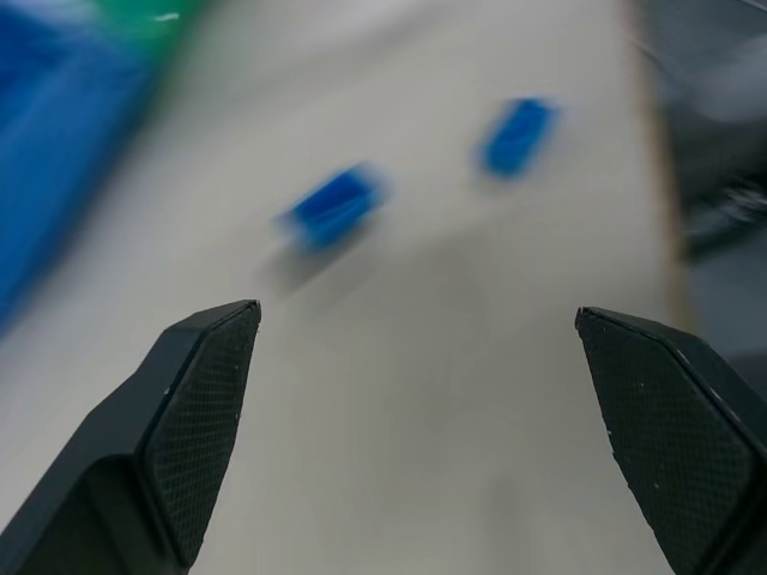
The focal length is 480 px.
Q: Tell me the distance from the viewpoint to the small blue brick @ (512, 144). In metres, please. Reply in plain English.
A: The camera sees the small blue brick @ (512, 144) at a depth of 0.17m.
Q: For a 0.035m opening, is the small blue brick @ (512, 144) narrow enough?
A: Yes.
